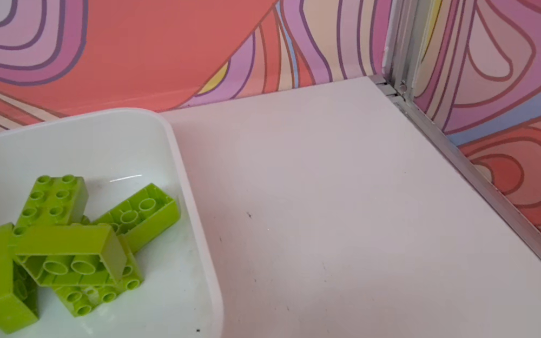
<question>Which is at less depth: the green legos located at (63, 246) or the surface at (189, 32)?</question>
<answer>The green legos located at (63, 246).</answer>
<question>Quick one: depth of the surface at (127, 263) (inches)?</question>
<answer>9.8 inches.</answer>
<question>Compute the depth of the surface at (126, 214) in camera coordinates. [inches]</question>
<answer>11.3 inches.</answer>
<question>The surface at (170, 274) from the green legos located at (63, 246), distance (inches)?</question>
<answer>3.1 inches.</answer>
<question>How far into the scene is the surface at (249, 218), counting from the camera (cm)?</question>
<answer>30.9 centimetres.</answer>
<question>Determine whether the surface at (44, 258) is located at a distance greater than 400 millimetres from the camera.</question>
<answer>Nope.</answer>
